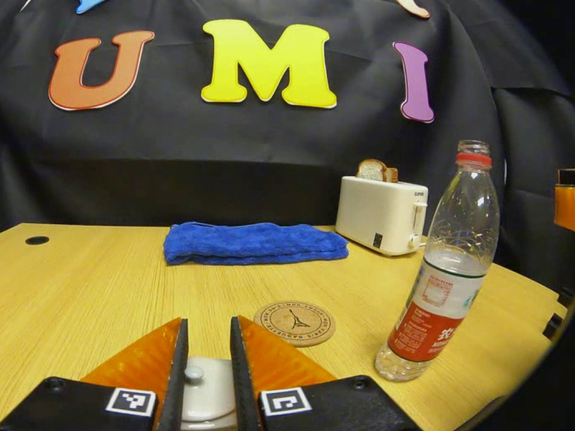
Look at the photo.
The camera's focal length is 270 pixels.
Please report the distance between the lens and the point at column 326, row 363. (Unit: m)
roughly 0.198 meters
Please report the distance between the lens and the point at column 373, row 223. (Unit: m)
roughly 0.507 meters
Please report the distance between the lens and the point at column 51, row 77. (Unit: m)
roughly 0.384 meters
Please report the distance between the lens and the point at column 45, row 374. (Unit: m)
roughly 0.099 meters
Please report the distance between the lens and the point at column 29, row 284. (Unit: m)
roughly 0.204 meters
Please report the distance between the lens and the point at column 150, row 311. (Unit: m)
roughly 0.238 meters
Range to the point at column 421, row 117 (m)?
roughly 0.649 meters
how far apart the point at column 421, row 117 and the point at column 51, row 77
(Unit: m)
roughly 1.020 meters
